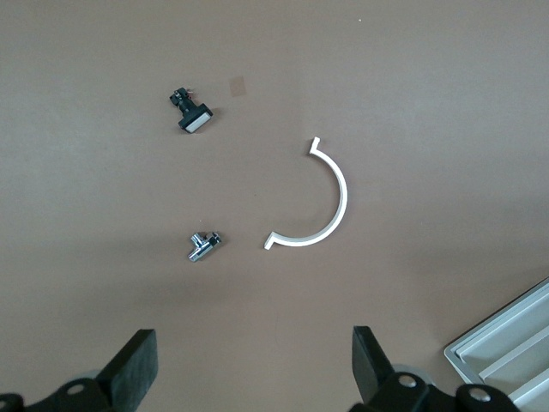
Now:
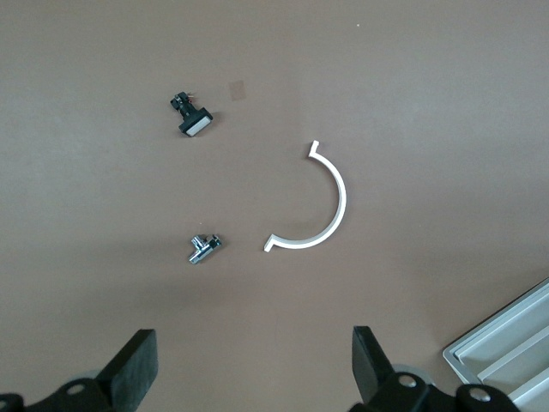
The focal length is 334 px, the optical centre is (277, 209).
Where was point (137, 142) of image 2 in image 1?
[136, 138]
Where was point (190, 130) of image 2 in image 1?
[189, 126]
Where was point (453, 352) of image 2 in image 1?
[454, 350]
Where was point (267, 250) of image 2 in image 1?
[267, 247]
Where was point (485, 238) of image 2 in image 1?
[487, 236]
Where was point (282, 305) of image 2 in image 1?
[282, 304]
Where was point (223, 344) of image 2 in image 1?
[223, 342]
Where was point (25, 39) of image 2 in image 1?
[22, 34]
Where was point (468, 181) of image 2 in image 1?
[471, 178]
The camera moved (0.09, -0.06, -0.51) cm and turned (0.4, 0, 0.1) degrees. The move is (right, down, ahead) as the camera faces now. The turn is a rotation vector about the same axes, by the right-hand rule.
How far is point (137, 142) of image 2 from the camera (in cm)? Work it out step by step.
Match in image 1: (136, 138)
Lens distortion: small
Corrected for the turn = (136, 138) rotated by (-0.4, 0, -0.1) degrees = (136, 141)
Disparity in x = 136 − 137 = -1 px, too small to triangulate
Estimated depth ≈ 53.9 cm
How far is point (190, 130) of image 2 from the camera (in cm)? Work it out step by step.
Match in image 1: (189, 126)
Lens distortion: small
Corrected for the turn = (189, 126) rotated by (-0.4, 0, -0.1) degrees = (189, 129)
Disparity in x = 189 − 190 = -1 px, too small to triangulate
Estimated depth ≈ 51.0 cm
